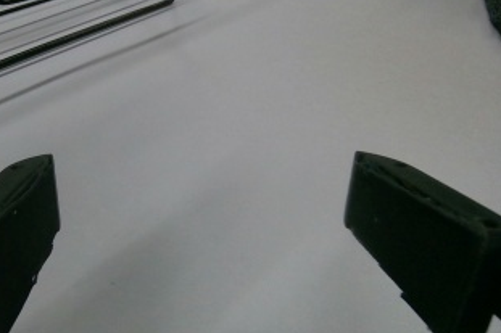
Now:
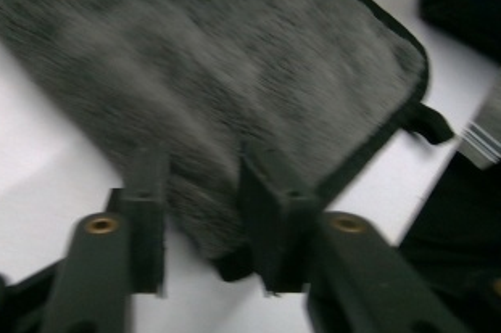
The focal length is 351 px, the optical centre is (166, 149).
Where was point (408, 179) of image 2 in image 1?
out of view
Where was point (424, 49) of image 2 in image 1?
out of view
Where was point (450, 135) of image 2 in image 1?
out of view
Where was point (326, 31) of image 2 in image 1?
out of view
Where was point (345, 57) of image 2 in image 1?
out of view
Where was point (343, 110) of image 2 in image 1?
out of view
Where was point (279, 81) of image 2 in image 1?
out of view
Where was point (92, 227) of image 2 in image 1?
on the gripper
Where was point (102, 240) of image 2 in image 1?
on the gripper
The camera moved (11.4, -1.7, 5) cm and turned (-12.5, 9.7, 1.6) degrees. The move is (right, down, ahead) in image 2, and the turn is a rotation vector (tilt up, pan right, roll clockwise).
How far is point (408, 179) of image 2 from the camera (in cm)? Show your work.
Match in image 1: out of view, so can't triangulate
Depth by eye ≈ 16.3 cm
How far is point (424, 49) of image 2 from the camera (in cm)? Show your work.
Match in image 1: out of view, so can't triangulate
Depth by eye ≈ 19.9 cm
